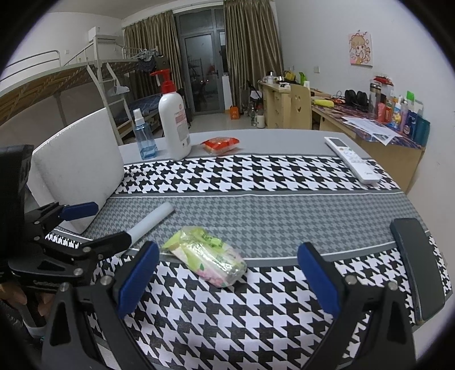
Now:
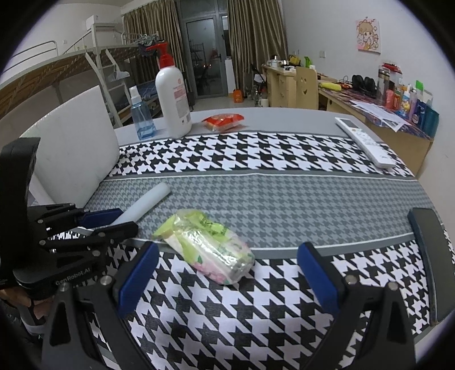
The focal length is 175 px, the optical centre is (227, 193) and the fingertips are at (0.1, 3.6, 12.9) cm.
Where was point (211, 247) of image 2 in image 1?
[211, 257]
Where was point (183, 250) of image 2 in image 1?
[188, 260]
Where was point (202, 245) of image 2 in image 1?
[204, 255]
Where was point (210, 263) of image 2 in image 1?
[210, 269]
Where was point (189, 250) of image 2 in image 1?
[193, 259]
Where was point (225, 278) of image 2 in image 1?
[223, 282]
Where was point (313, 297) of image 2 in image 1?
[297, 298]
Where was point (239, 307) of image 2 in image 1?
[234, 306]
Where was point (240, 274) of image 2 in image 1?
[234, 278]
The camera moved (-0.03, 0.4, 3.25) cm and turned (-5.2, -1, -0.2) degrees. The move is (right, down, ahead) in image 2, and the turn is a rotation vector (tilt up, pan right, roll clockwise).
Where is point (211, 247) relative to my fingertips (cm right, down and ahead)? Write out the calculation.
Match in image 1: (211, 257)
Lens distortion: small
Corrected for the turn = (211, 257) rotated by (5.2, 1, 0.2) degrees = (214, 239)
Parallax in y = 239 − 247 = -8 px, too small to triangulate
Depth ≈ 12.4 cm
Right of the camera ≈ -1.2 cm
Down from the camera ≈ 4.0 cm
Offset = (right, down, depth) − fingertips = (-1.2, 4.0, 12.4) − (0.1, 3.6, 12.9) = (-1.3, 0.4, -0.5) cm
Would closing now pinch that exact spot? yes
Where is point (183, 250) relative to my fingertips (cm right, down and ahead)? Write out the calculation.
Match in image 1: (188, 260)
Lens distortion: small
Corrected for the turn = (188, 260) rotated by (5.2, 1, 0.2) degrees = (192, 242)
Parallax in x = 192 − 183 = 9 px, too small to triangulate
Depth ≈ 13.1 cm
Right of the camera ≈ -3.5 cm
Down from the camera ≈ 4.5 cm
Offset = (right, down, depth) − fingertips = (-3.5, 4.5, 13.1) − (0.1, 3.6, 12.9) = (-3.6, 0.9, 0.2) cm
Would closing now pinch that exact spot? maybe
